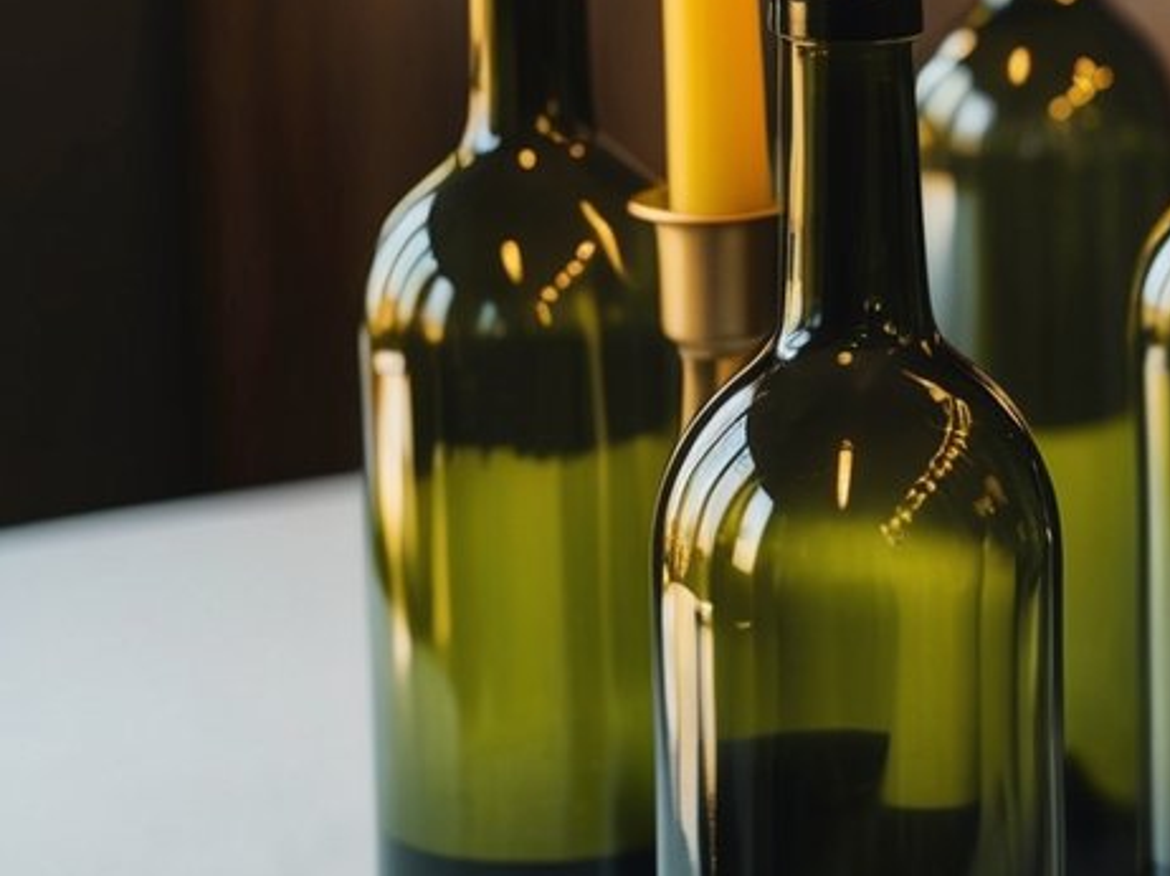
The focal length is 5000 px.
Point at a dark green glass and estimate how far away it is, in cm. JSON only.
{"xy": [867, 862], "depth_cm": 97.0}
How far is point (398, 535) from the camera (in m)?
1.123
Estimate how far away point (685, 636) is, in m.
0.976
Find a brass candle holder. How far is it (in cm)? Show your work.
Pixel: (712, 289)
Endpoints: (697, 416), (710, 219)
Span in pixels = √((710 - 697)² + (416 - 219)²) = 197 px
True span ≈ 4.2 cm
Distance from the camera = focal length · true span / span in pixels = 5000 · 4.2 / 197 = 106.6 cm
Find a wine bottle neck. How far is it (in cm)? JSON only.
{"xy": [852, 155], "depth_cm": 96.7}
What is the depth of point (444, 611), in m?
1.123
